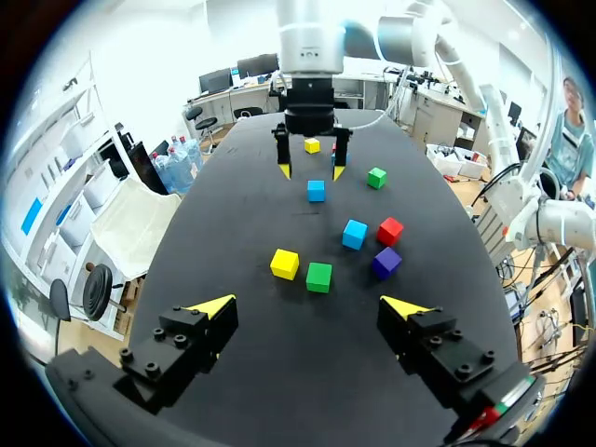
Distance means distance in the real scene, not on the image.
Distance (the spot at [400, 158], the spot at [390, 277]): 37 cm
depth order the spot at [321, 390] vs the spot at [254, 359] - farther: the spot at [254, 359]
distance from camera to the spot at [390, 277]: 27 cm
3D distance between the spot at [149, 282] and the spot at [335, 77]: 281 cm
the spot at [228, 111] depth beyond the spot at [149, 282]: 246 cm
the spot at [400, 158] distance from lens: 48 cm
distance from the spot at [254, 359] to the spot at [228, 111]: 356 cm
